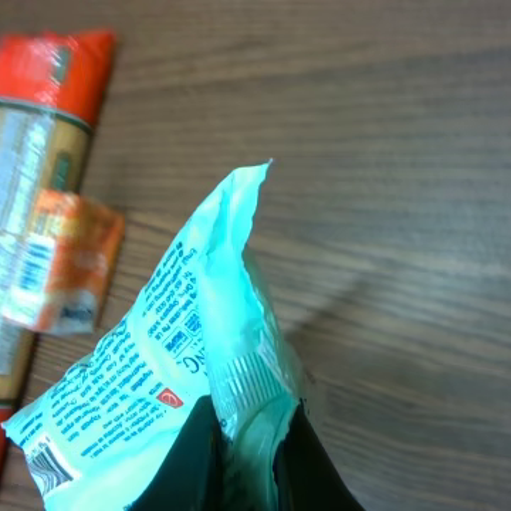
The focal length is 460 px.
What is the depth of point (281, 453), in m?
0.069
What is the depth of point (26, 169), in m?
0.278
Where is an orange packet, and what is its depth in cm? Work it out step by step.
Pixel: (57, 291)
Edge pixels: (45, 332), (85, 199)
Size in pixels = √((85 - 45)² + (332 - 199)²) = 139 px
Actual size ≈ 7.4 cm
Depth = focal length × actual size / size in pixels = 460 × 7.4 / 139 = 24.5 cm
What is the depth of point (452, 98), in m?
0.240
